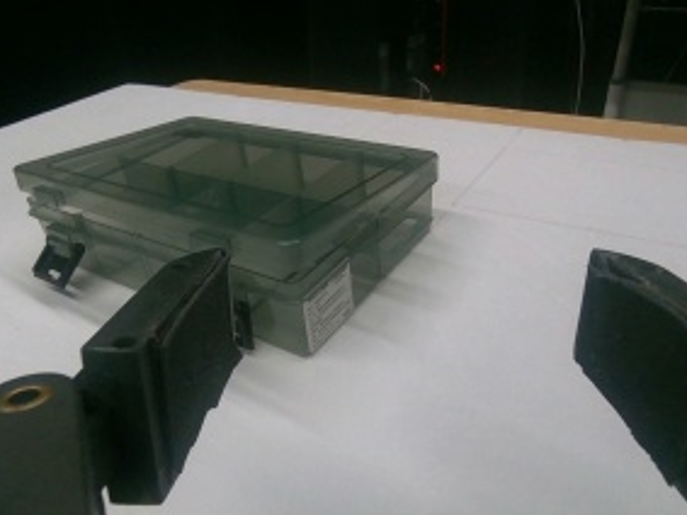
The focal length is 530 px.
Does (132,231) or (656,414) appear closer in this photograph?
(656,414)

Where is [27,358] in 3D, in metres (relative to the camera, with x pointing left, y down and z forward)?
(0.148, 0.048, 0.251)

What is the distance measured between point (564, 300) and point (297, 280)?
0.427 feet

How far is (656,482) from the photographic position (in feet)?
0.548

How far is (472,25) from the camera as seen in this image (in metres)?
1.429

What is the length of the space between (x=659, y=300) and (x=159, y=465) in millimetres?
76

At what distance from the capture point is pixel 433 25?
58.04 inches

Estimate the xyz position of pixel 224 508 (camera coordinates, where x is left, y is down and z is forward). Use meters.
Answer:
(0.040, 0.084, 0.175)

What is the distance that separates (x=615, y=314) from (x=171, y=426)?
0.071 metres

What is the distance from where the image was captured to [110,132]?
531mm

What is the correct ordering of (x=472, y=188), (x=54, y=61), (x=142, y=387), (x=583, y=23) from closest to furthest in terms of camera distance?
(x=142, y=387), (x=472, y=188), (x=54, y=61), (x=583, y=23)

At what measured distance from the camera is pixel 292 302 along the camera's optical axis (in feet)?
0.702

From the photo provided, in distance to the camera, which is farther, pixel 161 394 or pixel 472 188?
pixel 472 188

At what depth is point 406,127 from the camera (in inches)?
18.36

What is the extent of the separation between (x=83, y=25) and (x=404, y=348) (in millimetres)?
1149

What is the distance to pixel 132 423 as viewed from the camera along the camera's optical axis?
69 millimetres

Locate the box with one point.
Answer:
(239, 202)

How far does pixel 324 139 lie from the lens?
1.092 ft
